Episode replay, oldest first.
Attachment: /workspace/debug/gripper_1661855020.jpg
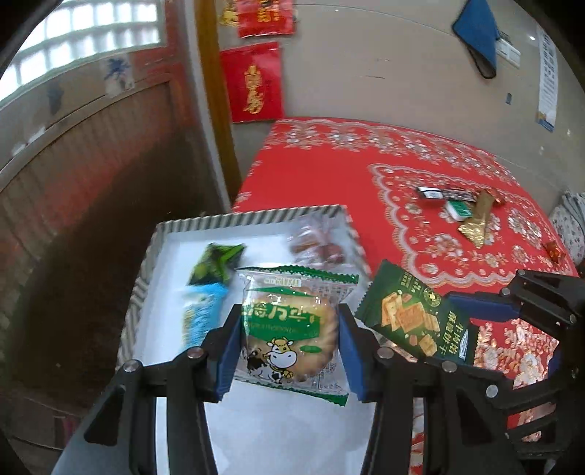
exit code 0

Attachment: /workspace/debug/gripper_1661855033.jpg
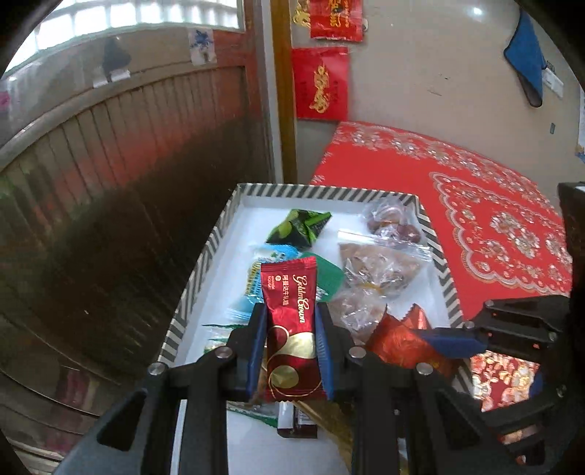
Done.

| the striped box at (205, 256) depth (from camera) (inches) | 7.6 |
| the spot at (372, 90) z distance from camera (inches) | 20.9 |
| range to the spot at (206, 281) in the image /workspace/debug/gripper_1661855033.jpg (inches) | 7.7 |
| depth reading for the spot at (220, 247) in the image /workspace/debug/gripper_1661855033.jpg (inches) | 8.9 |
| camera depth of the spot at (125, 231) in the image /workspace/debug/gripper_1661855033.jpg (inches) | 10.0 |
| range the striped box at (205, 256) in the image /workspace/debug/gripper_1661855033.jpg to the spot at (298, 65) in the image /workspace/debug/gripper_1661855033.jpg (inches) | 27.4 |
